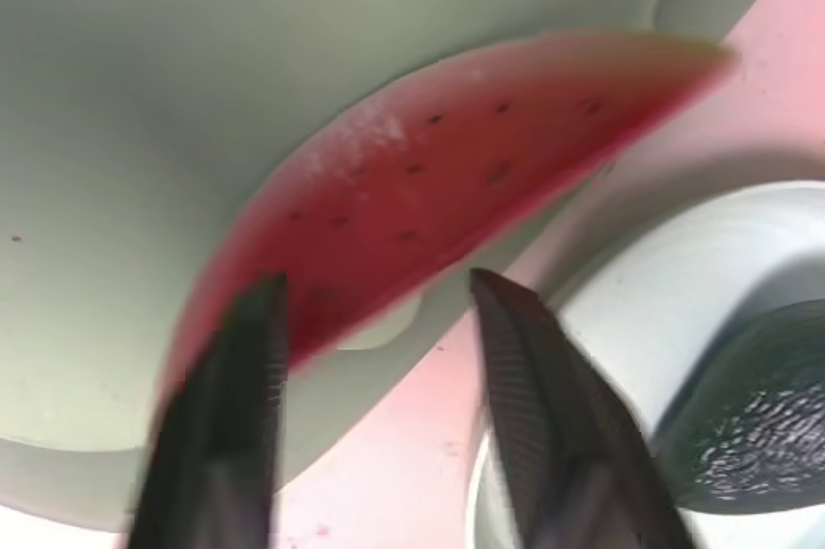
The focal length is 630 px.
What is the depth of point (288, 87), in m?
0.164
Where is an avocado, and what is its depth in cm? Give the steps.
Position in the image: (751, 443)
Edge pixels: (748, 323), (748, 513)
Apparent size = 513 - 323 = 190 px
Actual size ≈ 6.0 cm
Distance = focal length × actual size / apparent size = 630 × 6.0 / 190 = 19.9 cm
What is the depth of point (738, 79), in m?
0.190
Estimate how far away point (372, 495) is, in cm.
20.7
